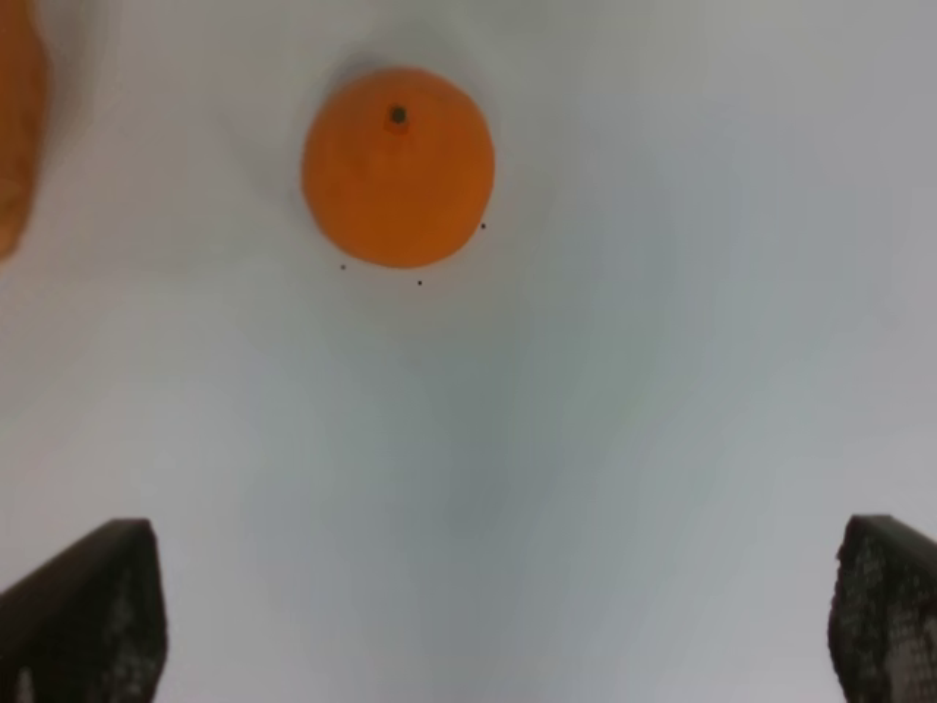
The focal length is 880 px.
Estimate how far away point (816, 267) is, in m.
0.39
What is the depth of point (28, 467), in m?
0.40
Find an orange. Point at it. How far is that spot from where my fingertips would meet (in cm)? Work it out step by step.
Where the fingertips would meet: pixel (499, 583), depth ≈ 12.0 cm
Orange: pixel (398, 164), depth ≈ 33.2 cm
Forward = object depth − fingertip depth = 33.2 − 12.0 = 21.2 cm
Right of the fingertips ≈ -3.0 cm
Down from the fingertips ≈ -10.3 cm
Distance = √(forward² + right² + down²) = √(21.2² + (-3.0)² + (-10.3)²) = 23.8 cm
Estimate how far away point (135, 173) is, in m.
0.42
